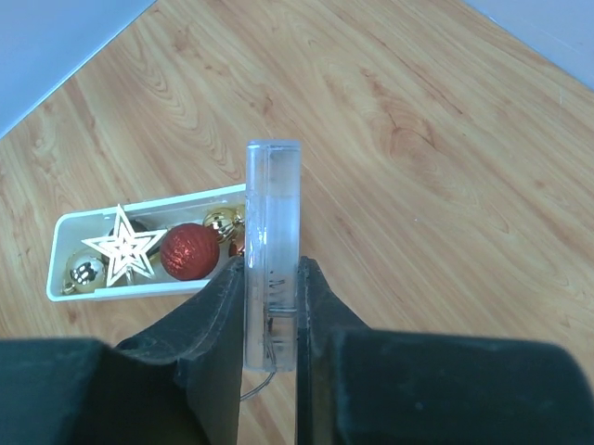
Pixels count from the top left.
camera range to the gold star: 43.0 centimeters.
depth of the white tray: 42.9 centimeters.
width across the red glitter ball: 5.6 centimeters.
